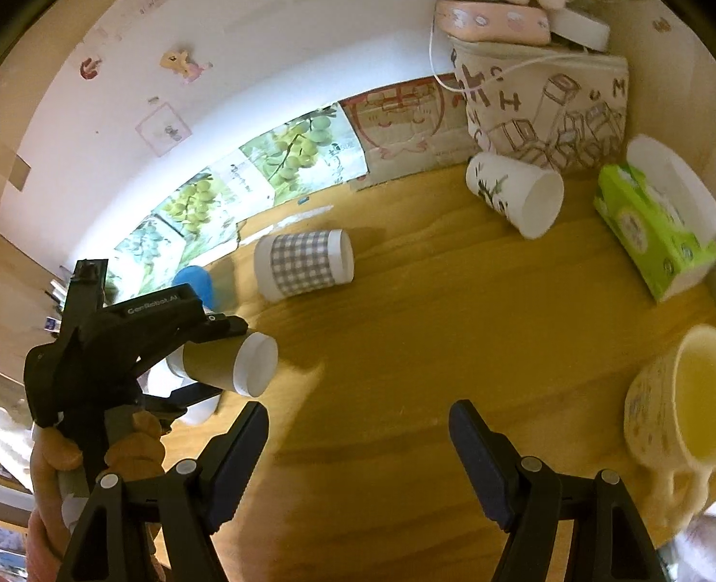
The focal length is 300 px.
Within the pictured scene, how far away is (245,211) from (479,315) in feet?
1.288

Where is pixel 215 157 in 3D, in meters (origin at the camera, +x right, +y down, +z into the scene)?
(-0.208, -0.204, 0.375)

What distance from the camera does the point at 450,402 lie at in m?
0.210

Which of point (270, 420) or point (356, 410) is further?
point (270, 420)

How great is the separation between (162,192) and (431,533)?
567mm

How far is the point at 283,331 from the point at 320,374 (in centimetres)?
6.8

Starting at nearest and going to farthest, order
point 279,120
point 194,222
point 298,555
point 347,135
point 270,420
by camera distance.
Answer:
point 298,555
point 270,420
point 279,120
point 347,135
point 194,222

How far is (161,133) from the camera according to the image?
1.039 ft

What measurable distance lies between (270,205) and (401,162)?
0.206 metres

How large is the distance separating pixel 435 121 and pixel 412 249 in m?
0.224

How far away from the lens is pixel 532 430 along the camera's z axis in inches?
6.89

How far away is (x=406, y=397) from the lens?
22.4 cm

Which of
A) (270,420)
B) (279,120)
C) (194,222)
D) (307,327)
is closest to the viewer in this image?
(270,420)

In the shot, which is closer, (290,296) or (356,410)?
(356,410)

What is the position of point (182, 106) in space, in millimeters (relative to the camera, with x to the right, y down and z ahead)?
(-234, -259, 294)

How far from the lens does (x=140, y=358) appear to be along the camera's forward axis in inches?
5.44

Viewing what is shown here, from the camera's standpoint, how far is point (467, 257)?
270mm

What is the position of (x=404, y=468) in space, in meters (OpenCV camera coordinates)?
(0.035, 0.134, 0.195)

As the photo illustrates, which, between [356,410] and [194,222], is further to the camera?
[194,222]

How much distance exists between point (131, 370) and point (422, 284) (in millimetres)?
242

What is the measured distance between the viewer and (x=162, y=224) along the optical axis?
1.483 ft

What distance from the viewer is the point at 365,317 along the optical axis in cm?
27.5

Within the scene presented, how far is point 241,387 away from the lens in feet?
0.629
